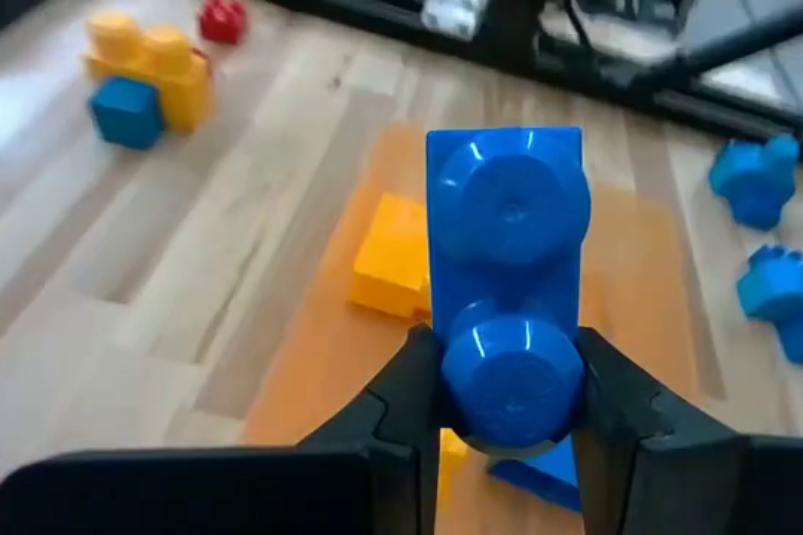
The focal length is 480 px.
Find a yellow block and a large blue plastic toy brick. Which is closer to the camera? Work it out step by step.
Yellow block: at (391, 266), depth ≈ 26.8 cm
Large blue plastic toy brick: at (754, 168), depth ≈ 40.4 cm
Compare the depths: 26.8 < 40.4
Closer to the camera: yellow block
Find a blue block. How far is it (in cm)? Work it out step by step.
Location: (124, 103)
Opposite edges: (118, 143), (134, 82)
Size in pixels = √((134 − 118)² + (143 − 82)²) = 63 px
Physical size ≈ 3.9 cm
Depth = focal length × physical size / size in pixels = 480 × 3.9 / 63 = 29.7 cm
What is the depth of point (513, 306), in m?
0.09
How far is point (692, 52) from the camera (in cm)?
45.1
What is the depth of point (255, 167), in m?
0.33
